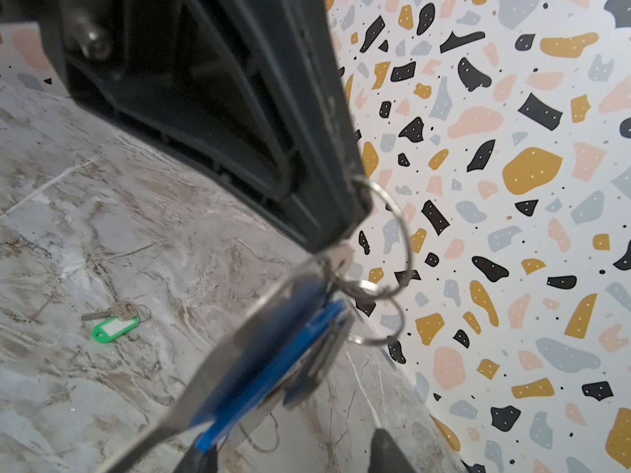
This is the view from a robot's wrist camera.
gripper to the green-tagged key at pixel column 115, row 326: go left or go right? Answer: left
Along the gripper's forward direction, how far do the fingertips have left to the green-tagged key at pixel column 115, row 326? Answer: 22.7 cm
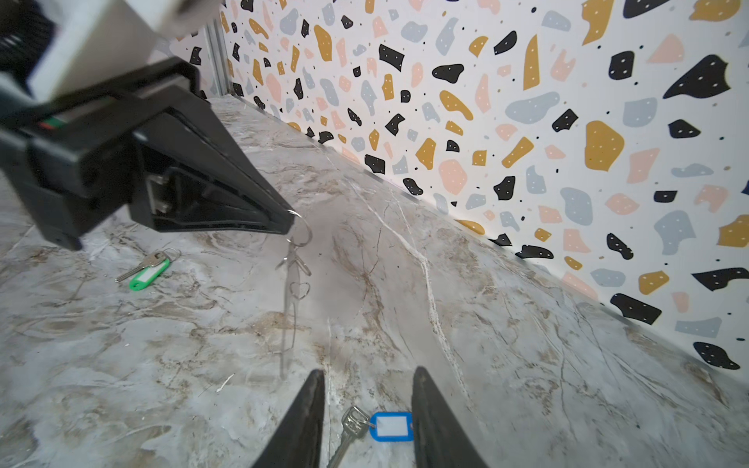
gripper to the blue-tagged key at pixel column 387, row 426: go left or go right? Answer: right
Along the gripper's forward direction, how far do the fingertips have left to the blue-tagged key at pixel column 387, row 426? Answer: 8.4 cm
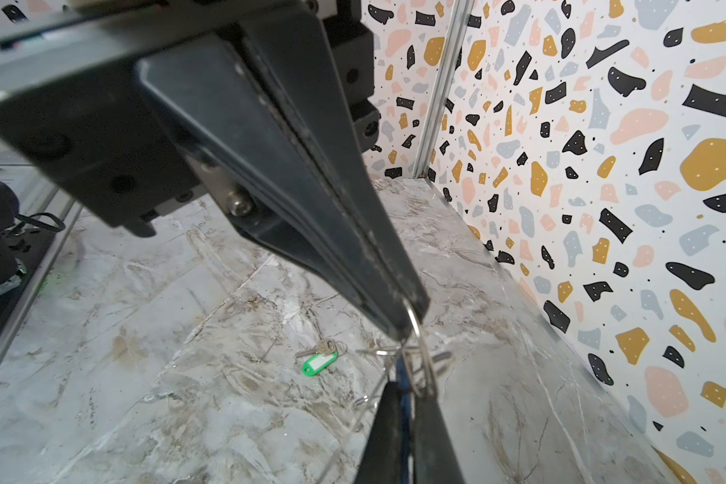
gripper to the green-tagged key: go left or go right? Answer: left
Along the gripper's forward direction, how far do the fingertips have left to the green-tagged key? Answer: 23.5 cm
